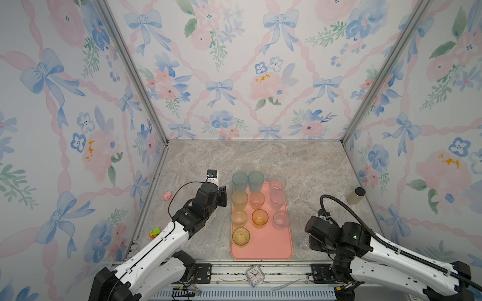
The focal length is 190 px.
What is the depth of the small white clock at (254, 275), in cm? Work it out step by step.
Opposite edges: (246, 279), (263, 271)
Real size ≈ 7.2 cm
Size in pixels = √((263 − 246)² + (279 − 271)²) = 19 px
Distance = focal length × real size / size in pixels = 190 × 7.2 / 19 = 72.0 cm
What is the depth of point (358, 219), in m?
0.51
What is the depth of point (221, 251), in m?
0.81
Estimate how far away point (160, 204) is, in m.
0.96
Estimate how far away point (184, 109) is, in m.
1.10
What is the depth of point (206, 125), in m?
1.20
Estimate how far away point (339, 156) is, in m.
1.17
